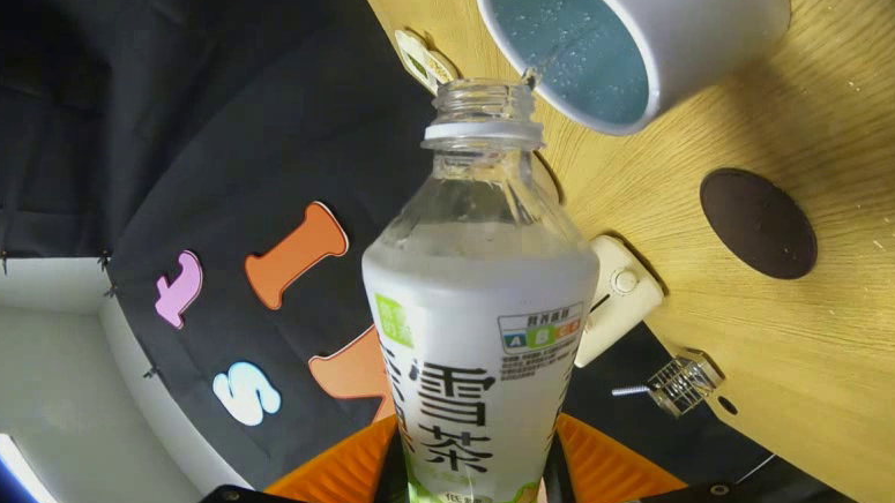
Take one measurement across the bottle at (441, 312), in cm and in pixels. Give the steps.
Physical size ~ 5.2 cm
Edge pixels: (367, 295), (577, 345)
Size in pixels = sqrt((577 - 367)**2 + (345 - 295)**2) = 216 px
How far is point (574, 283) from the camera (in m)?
0.080
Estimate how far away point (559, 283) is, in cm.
7.8
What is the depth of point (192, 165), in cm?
94.1
